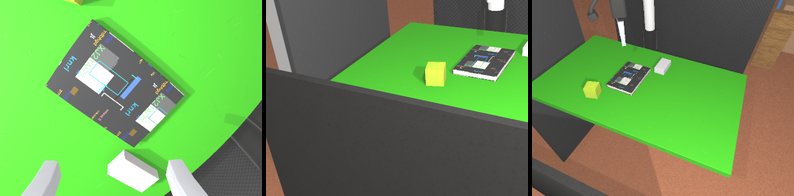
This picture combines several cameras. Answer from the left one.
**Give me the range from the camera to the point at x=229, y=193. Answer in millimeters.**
I'd say 497 mm.

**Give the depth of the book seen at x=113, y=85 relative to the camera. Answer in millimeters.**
294 mm.

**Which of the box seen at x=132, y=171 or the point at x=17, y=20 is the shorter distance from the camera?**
The point at x=17, y=20, it seems.

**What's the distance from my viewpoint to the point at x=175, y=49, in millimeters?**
Roughly 297 mm from the viewpoint.

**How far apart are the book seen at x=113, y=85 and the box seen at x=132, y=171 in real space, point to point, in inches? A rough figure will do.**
It's about 7 in.

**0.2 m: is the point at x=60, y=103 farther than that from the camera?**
Yes

